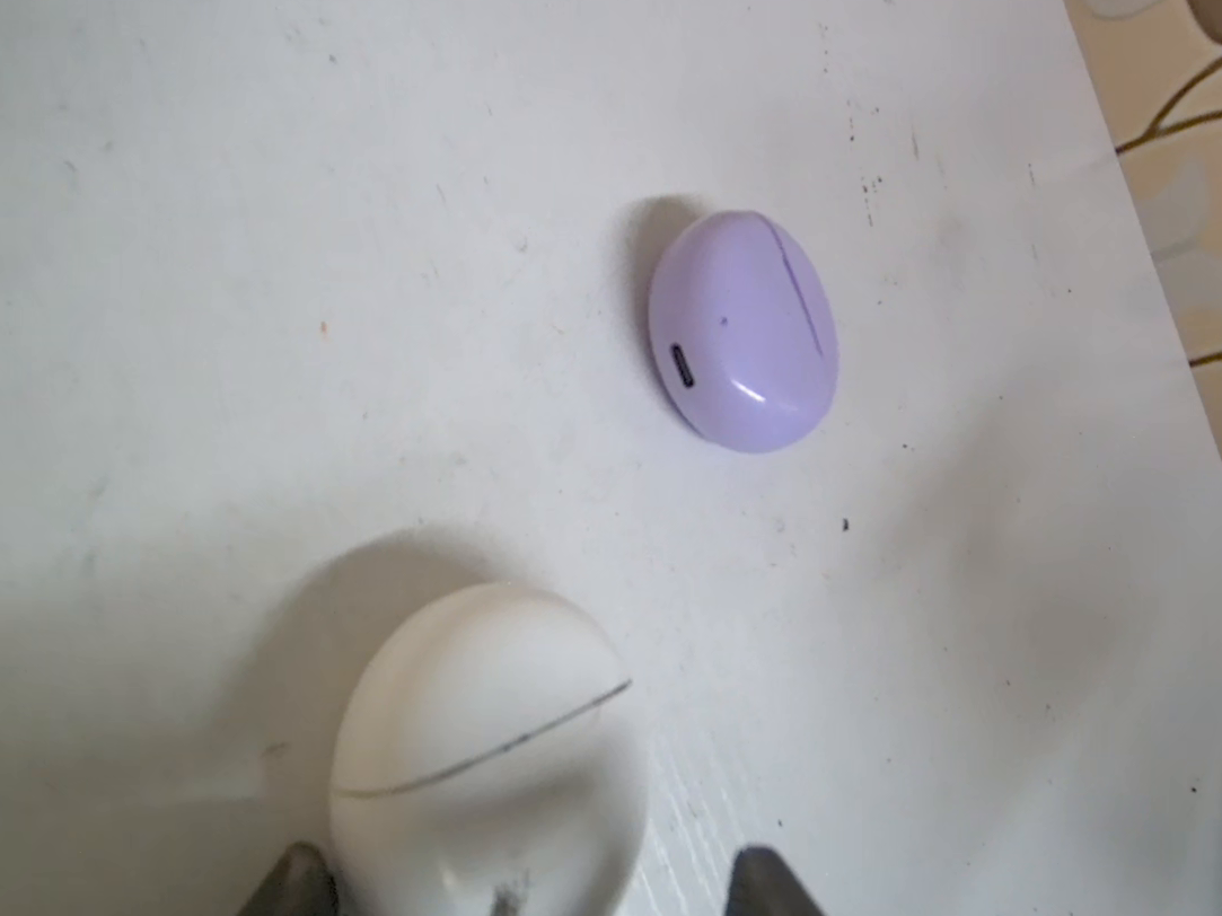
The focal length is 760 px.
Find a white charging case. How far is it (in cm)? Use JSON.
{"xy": [484, 792], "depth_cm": 9.1}
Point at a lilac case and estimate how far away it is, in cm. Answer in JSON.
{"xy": [744, 329], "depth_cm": 14.8}
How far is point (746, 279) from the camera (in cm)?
15.1
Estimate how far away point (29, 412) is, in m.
0.090
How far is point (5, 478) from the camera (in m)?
0.087
